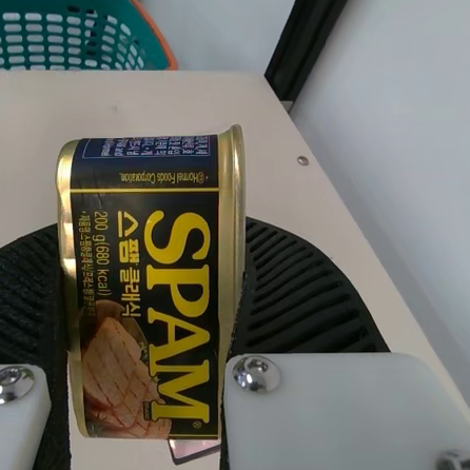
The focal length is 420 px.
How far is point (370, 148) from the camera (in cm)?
47.0
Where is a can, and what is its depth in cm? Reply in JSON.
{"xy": [152, 207], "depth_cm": 9.5}
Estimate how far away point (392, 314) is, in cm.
37.5
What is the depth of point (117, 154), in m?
0.10
